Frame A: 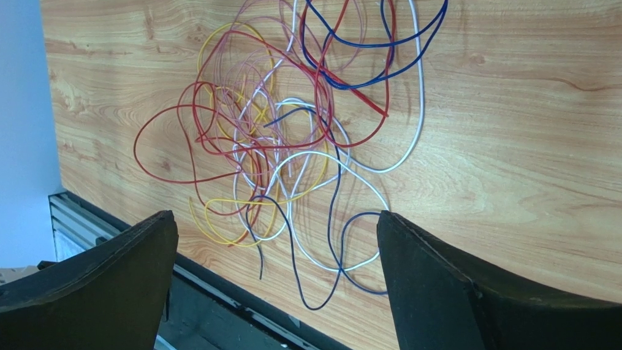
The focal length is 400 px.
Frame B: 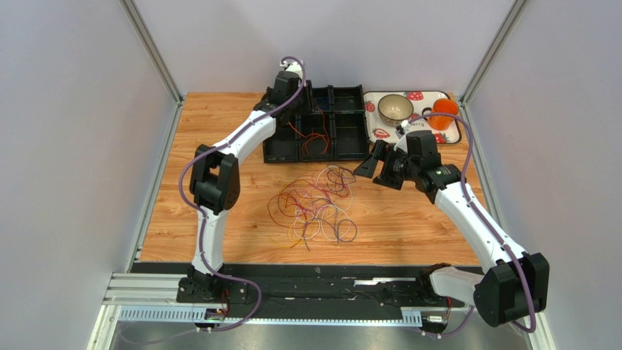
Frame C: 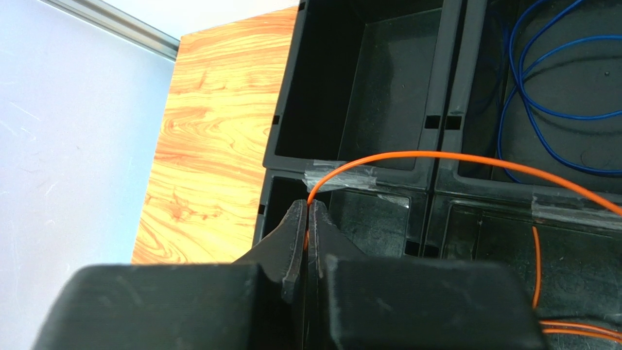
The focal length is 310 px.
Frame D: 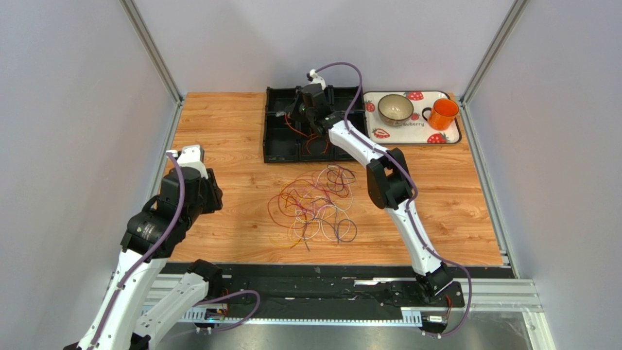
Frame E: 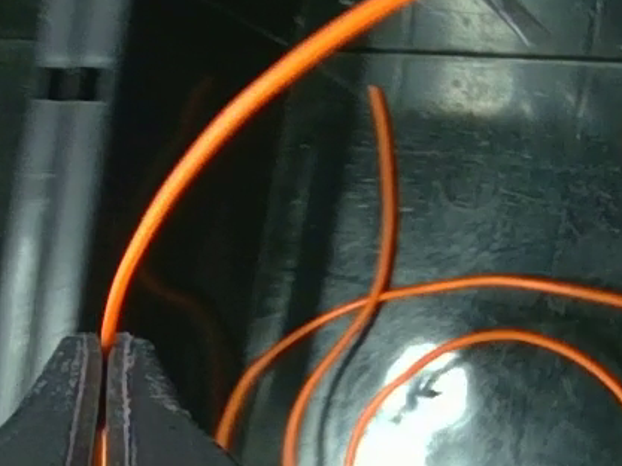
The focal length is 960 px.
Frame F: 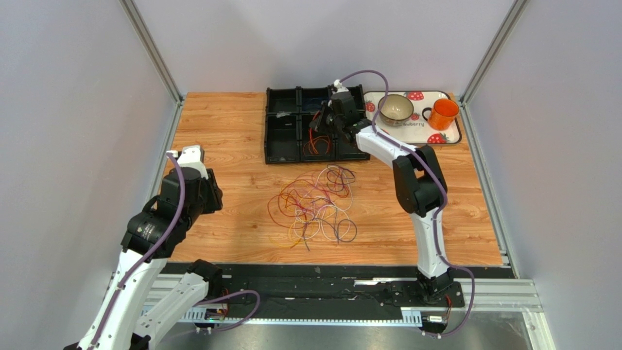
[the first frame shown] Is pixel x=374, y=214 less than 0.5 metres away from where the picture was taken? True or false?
True
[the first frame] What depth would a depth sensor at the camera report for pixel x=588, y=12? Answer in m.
0.225
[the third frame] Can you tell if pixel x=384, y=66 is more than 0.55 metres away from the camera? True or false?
False
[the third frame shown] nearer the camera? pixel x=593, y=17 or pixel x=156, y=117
pixel x=593, y=17
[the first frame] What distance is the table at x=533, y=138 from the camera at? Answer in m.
0.251
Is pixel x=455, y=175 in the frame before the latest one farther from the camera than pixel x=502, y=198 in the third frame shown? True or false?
True
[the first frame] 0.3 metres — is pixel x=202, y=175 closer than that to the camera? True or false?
False
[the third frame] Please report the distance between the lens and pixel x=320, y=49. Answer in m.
0.246
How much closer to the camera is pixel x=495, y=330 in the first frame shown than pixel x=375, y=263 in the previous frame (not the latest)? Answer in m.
0.175
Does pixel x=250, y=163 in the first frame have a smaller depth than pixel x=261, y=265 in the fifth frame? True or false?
False
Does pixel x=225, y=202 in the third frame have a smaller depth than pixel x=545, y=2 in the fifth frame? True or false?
False
